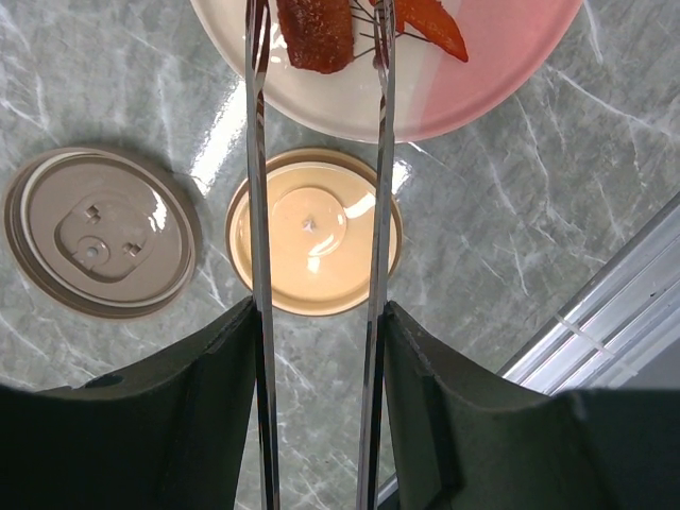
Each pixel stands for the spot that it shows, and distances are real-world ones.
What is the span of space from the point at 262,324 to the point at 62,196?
19.2 cm

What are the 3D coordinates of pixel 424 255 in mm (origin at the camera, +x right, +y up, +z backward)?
(59, 1, -286)

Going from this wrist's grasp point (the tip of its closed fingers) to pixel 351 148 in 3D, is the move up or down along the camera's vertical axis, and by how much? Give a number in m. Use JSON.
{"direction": "up", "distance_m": 0.084}

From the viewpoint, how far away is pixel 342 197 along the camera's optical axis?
255 millimetres

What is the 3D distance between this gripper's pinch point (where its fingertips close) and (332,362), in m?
0.185

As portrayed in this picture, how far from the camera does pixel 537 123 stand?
25.0 centimetres

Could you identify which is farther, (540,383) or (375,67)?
(540,383)

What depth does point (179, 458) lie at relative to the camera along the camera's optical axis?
7.3 centimetres

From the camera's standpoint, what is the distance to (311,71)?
22.7 centimetres

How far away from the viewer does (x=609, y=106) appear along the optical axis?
247 millimetres

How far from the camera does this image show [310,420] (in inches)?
13.73

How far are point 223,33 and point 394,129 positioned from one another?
10.5 cm

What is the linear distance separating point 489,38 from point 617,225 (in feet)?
0.513

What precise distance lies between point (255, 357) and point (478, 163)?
193 millimetres

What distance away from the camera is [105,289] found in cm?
28.3

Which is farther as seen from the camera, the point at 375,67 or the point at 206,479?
the point at 375,67

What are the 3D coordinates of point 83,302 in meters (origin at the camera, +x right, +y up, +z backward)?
(-0.177, -0.031, -0.285)

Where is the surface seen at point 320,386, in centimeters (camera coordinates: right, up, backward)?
(-1.5, -10.3, -33.3)

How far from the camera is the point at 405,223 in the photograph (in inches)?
10.86

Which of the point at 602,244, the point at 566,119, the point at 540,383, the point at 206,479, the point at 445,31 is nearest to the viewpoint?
the point at 206,479

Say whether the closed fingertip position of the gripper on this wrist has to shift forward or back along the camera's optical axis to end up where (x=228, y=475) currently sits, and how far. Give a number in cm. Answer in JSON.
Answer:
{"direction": "back", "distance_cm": 4.4}

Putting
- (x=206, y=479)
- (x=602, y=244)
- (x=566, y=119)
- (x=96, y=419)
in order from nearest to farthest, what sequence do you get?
(x=96, y=419) < (x=206, y=479) < (x=566, y=119) < (x=602, y=244)

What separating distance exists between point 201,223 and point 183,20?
0.384ft

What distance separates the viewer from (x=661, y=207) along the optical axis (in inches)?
10.84

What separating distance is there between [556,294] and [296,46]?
24.3 centimetres

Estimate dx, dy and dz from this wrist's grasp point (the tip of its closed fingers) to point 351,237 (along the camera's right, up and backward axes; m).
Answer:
(0.014, 0.031, -0.118)

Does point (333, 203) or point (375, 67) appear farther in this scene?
point (333, 203)
